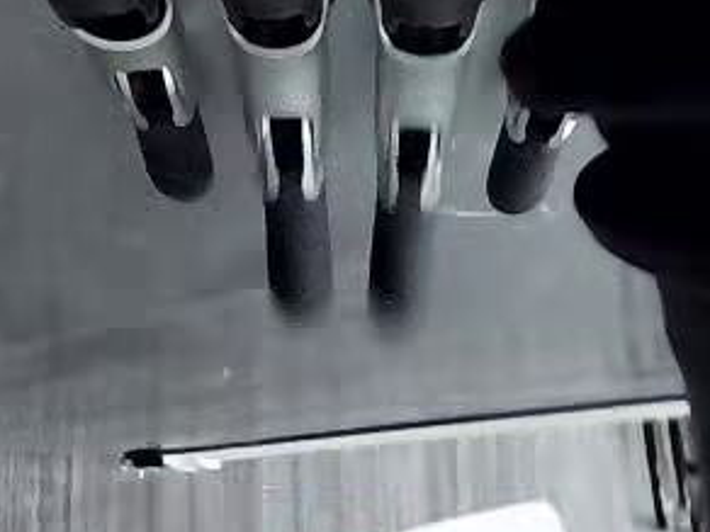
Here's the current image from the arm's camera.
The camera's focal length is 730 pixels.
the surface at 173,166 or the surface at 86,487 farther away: surface at 86,487
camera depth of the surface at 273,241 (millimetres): 158
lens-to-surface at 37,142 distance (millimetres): 184
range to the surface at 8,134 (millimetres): 182
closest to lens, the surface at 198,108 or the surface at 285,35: surface at 285,35
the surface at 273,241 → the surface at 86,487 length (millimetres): 694
